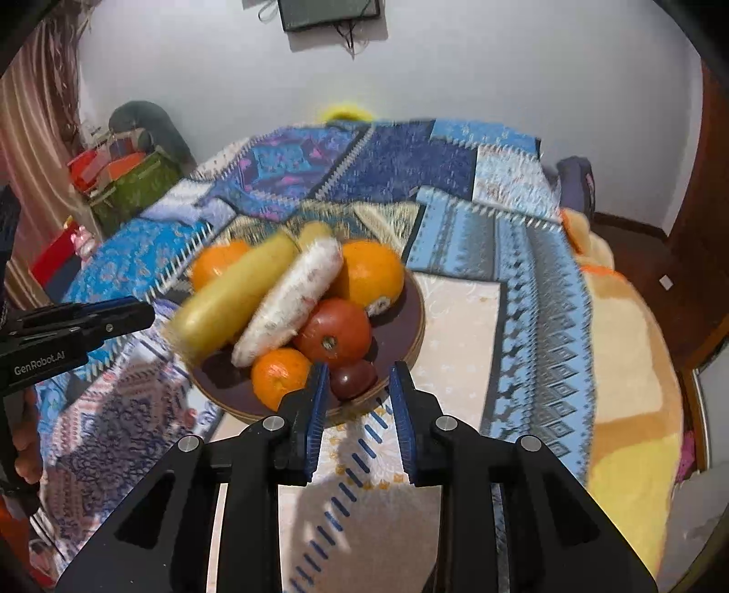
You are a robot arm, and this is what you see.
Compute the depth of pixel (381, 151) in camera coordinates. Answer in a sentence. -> From the viewpoint of this photo, pixel (381, 151) is 417 millimetres away.
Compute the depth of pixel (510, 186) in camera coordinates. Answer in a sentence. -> From the viewpoint of this photo, pixel (510, 186) is 315 millimetres away.
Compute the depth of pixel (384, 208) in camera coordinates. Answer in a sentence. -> From the viewpoint of this photo, pixel (384, 208) is 316 millimetres away.
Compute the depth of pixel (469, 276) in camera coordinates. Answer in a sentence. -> From the viewpoint of this photo, pixel (469, 276) is 231 millimetres away.
